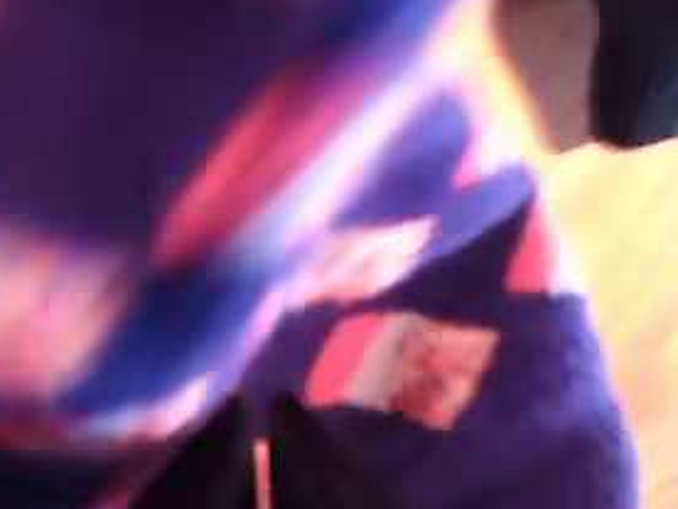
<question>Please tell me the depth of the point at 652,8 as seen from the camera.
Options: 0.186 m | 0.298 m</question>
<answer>0.186 m</answer>
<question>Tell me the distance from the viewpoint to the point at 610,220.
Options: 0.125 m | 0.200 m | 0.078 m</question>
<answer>0.200 m</answer>
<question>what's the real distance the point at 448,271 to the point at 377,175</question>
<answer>0.021 m</answer>
